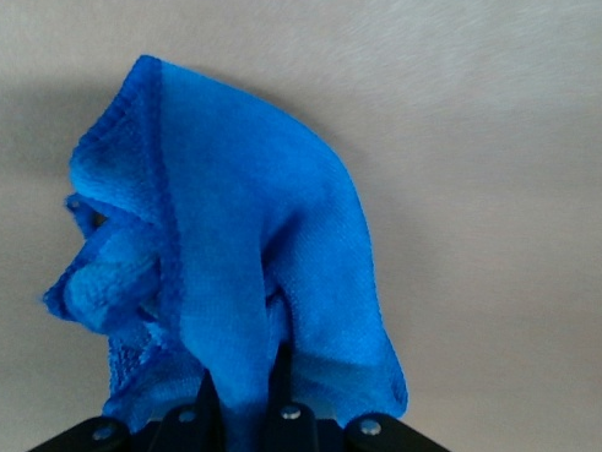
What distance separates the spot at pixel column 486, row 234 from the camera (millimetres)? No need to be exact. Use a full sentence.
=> The depth of the spot at pixel column 486, row 234 is 177 millimeters.
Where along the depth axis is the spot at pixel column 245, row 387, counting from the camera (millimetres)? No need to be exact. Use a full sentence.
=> From the lens, the spot at pixel column 245, row 387 is about 129 millimeters away.
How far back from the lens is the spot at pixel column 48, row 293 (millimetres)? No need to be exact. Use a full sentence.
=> The distance between the lens and the spot at pixel column 48, row 293 is 168 millimeters.
